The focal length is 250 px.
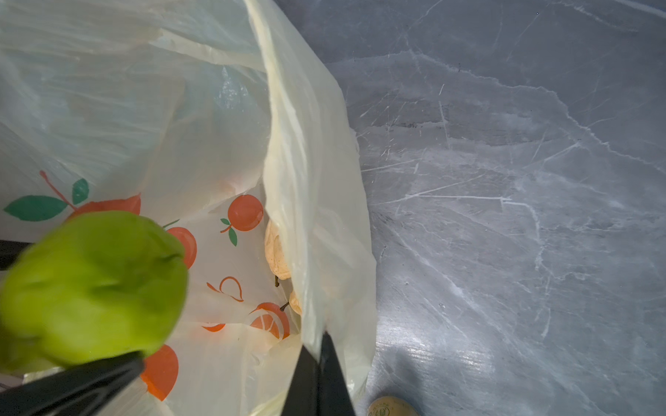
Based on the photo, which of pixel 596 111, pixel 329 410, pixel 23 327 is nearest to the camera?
pixel 329 410

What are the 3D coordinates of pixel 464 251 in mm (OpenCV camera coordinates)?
(139, 43, 275)

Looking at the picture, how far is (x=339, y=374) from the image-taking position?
0.243 feet

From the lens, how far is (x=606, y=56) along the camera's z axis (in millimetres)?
250

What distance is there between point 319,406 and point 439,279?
248 millimetres

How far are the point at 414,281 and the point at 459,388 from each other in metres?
0.11

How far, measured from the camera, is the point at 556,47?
260 millimetres

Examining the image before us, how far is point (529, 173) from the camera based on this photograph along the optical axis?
0.863 feet

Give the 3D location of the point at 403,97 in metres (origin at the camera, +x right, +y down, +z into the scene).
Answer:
(0.080, -0.120, 0.295)

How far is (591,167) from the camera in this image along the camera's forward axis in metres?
0.25

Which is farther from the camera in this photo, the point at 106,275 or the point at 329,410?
the point at 106,275

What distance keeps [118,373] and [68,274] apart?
0.05m

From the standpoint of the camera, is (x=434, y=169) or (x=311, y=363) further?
(x=434, y=169)

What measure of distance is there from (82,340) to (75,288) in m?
0.02

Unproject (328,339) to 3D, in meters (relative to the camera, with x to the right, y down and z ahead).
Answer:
(-0.002, 0.043, 0.088)

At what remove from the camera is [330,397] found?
2.58 inches

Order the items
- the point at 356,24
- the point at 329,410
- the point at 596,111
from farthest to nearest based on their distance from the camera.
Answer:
1. the point at 356,24
2. the point at 596,111
3. the point at 329,410

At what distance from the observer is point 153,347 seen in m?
0.12

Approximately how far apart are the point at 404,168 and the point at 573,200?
15.8 centimetres

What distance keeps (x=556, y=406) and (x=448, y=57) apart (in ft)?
1.14

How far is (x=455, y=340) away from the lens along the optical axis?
275mm

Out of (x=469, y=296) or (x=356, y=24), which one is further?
(x=356, y=24)

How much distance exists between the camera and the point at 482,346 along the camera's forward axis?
0.27 m
